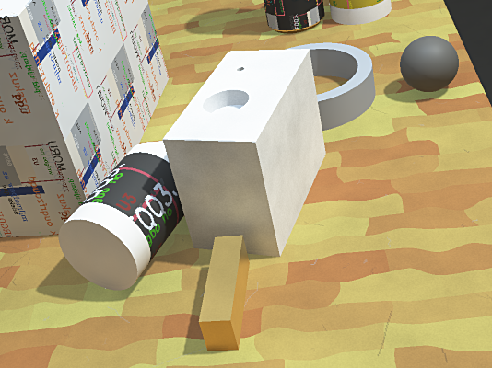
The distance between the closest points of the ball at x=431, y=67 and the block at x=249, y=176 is 3 inches.
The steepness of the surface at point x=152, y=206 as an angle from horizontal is 59 degrees.
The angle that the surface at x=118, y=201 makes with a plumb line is 68 degrees.
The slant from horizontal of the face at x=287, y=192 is 90 degrees.
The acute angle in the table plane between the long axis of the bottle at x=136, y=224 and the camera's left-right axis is 66 degrees.
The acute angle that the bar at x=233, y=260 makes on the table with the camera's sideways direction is 85 degrees.
